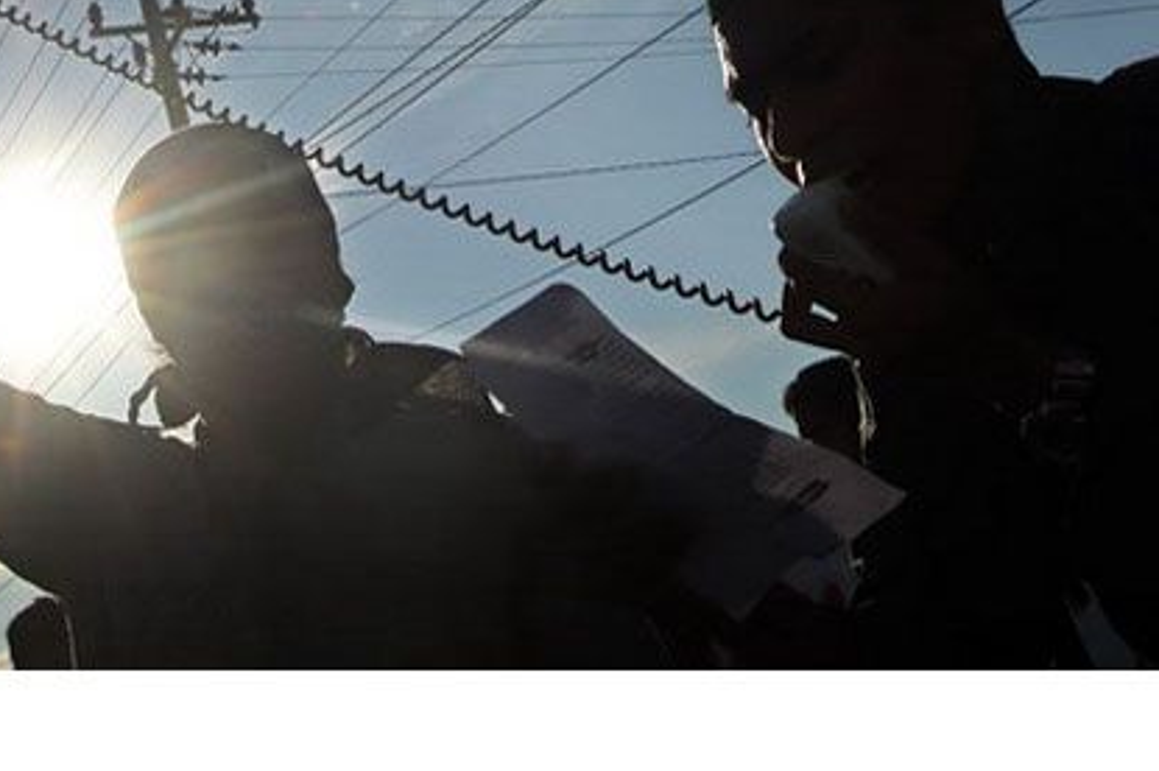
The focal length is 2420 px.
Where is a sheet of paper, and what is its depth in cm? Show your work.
Position in the image: (674, 448)
Edge pixels: (484, 331), (836, 548)
Size in the image = sqrt((836 - 484)^2 + (548 - 331)^2) = 414 px
Real size: about 31.5 cm
Depth = focal length * real size / size in the image = 2420 * 31.5 / 414 = 184.1 cm
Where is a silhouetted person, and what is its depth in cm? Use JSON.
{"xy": [261, 370], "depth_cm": 179.9}
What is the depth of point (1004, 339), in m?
1.83
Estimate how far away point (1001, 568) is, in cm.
191.7
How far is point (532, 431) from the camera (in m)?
1.87
